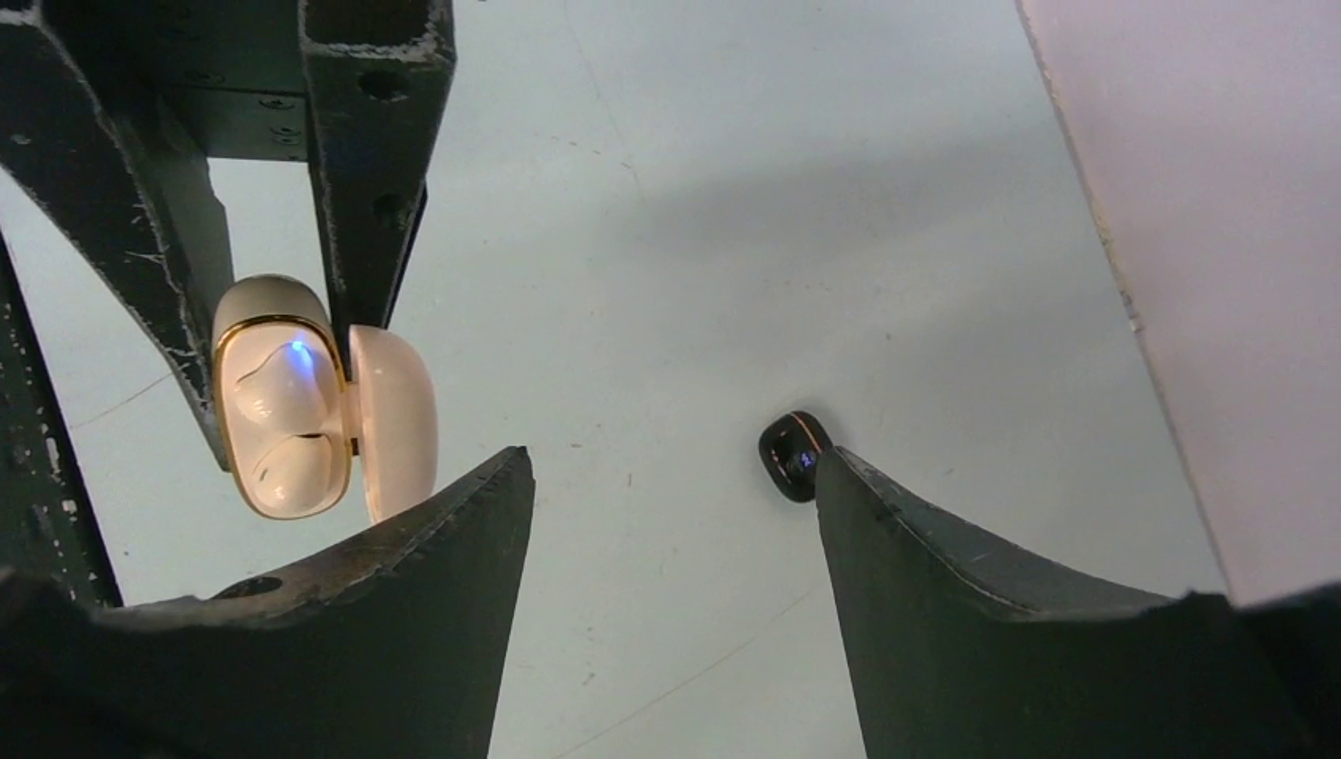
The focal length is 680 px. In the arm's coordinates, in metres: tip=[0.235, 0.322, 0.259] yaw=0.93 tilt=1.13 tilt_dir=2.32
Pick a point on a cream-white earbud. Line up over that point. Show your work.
Cream-white earbud: at (282, 399)
Where the gripper would land: (516, 499)
Error right in the image ≈ -0.078 m
Error up in the image ≈ 0.009 m
Image right, in the arm's axes = (cos(yaw), sin(yaw)) = (cos(0.93), sin(0.93)) = (0.598, 0.802)
Image up, in the arm's axes = (-sin(yaw), cos(yaw)) = (-0.802, 0.598)
Move = error right · image right + error up · image up = -0.078 · (0.598, 0.802) + 0.009 · (-0.802, 0.598) = (-0.054, -0.057) m
Goal = tip + move = (0.235, 0.322) + (-0.054, -0.057) = (0.181, 0.265) m
Distance to move = √((-0.054)² + (-0.057)²) = 0.079 m
Already lined up (within 0.02 m)? 0.079 ≥ 0.02, so no
